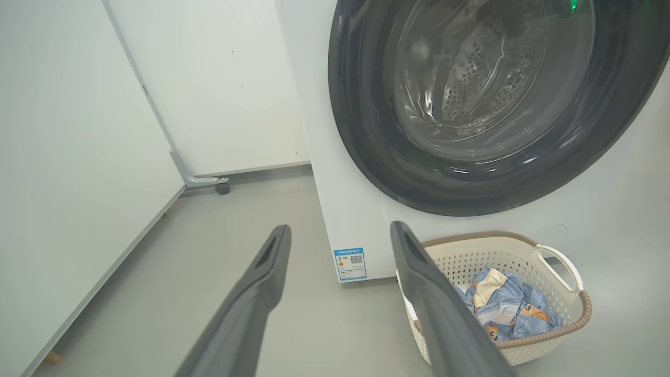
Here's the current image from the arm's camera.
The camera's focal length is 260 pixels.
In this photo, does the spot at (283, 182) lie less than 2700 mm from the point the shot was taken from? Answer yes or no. yes
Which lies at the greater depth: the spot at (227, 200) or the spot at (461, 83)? It's the spot at (227, 200).
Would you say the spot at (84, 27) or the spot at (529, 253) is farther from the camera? The more distant is the spot at (84, 27).
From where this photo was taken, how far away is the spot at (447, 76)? The camera is 425 mm from the spot at (447, 76).
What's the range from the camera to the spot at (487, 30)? Roughly 385 mm.
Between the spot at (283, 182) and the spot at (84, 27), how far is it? Around 811 mm.
